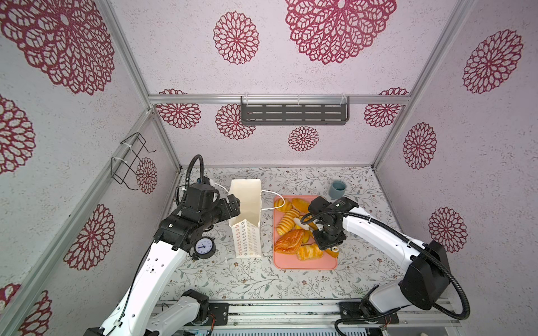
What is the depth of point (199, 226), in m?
0.492
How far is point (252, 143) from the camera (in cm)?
116.2
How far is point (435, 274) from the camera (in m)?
0.459
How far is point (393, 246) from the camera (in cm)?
46.8
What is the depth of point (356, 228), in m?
0.541
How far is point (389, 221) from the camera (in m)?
1.006
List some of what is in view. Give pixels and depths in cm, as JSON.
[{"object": "glazed brown fake pastry", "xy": [290, 242], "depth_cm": 85.6}, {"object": "white paper gift bag", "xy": [245, 224], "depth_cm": 72.4}, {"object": "round scored fake bun", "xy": [285, 205], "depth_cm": 101.4}, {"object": "small black alarm clock", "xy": [204, 247], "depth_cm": 89.3}, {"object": "oval golden fake bread", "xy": [297, 202], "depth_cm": 102.1}, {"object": "grey-blue cup", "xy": [336, 191], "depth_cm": 104.8}]
